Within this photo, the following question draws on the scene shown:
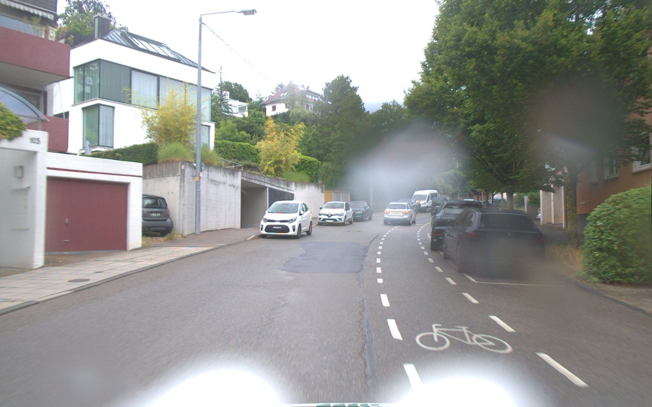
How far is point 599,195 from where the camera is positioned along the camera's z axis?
22.1 m

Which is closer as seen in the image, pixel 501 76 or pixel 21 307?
pixel 21 307

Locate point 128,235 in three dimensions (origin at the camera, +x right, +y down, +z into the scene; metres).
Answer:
(-6.48, 1.06, 17.48)

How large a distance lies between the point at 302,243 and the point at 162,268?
8.77 meters

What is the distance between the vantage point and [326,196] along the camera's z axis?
52417 millimetres

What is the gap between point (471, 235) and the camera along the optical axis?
12188 mm

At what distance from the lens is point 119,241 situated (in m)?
17.2

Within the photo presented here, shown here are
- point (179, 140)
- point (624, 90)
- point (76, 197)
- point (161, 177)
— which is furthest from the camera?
point (179, 140)

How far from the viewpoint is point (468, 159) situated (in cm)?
2621

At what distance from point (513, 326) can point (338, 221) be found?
1044 inches

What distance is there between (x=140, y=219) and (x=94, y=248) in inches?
68.0

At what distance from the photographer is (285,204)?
924 inches

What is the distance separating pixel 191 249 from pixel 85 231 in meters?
3.13

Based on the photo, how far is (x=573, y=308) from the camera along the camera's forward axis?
28.2 feet

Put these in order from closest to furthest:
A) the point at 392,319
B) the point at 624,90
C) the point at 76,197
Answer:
1. the point at 392,319
2. the point at 624,90
3. the point at 76,197

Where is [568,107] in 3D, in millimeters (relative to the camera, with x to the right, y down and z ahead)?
(5409, -2018, 12498)

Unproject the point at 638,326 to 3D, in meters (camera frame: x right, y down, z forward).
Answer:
(4.17, 1.63, 7.44)

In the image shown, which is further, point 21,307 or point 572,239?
point 572,239

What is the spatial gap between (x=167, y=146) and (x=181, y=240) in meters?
7.22

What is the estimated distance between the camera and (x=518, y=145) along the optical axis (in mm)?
17325

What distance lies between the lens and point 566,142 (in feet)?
46.5

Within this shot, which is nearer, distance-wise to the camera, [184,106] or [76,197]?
[76,197]

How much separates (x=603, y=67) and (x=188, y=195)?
1518cm
